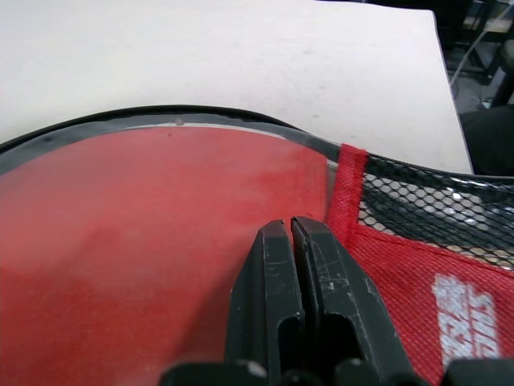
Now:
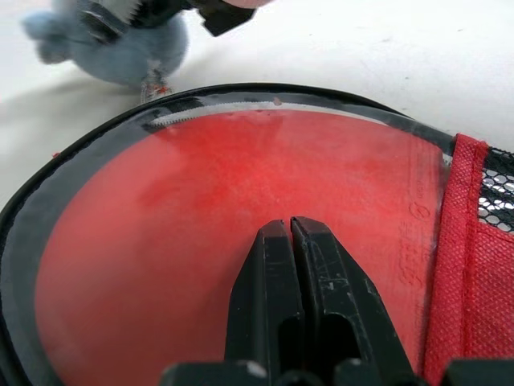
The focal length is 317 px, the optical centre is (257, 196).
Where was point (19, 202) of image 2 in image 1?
out of view
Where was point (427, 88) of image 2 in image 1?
[339, 100]
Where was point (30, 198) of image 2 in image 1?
out of view
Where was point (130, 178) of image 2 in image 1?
[26, 199]
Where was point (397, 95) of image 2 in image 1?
[311, 107]
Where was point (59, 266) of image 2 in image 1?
out of view
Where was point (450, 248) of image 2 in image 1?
hidden
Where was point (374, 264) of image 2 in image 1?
hidden
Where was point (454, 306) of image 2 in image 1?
hidden
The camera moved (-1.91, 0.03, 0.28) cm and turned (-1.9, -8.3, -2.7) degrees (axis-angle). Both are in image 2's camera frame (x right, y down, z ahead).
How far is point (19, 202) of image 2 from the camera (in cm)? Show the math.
Same point in image 1: out of view, so can't triangulate
Depth by eye ≈ 12.1 cm
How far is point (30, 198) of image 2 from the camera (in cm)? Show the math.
Same point in image 1: out of view, so can't triangulate
Depth by eye ≈ 12.3 cm
